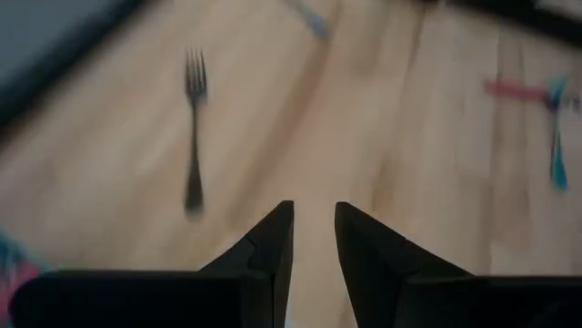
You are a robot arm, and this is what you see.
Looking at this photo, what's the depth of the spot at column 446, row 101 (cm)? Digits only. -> 41.2
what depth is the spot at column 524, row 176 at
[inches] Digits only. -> 14.6
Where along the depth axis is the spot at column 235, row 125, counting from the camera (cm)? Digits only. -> 34.8
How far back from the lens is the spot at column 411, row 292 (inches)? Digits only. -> 2.2
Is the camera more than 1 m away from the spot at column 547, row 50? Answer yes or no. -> no
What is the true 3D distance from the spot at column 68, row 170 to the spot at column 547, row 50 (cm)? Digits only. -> 72.5
